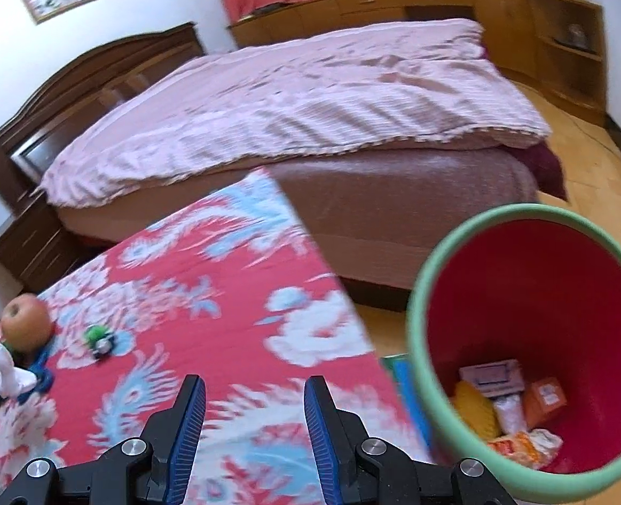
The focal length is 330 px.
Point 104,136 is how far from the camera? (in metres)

The depth is 1.352m.

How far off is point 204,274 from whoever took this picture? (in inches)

Estimated at 11.5in.

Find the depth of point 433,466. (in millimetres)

71mm or so.

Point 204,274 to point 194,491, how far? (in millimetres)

I'd say 190mm.

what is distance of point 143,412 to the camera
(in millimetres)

That's 196mm.

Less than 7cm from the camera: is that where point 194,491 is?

No

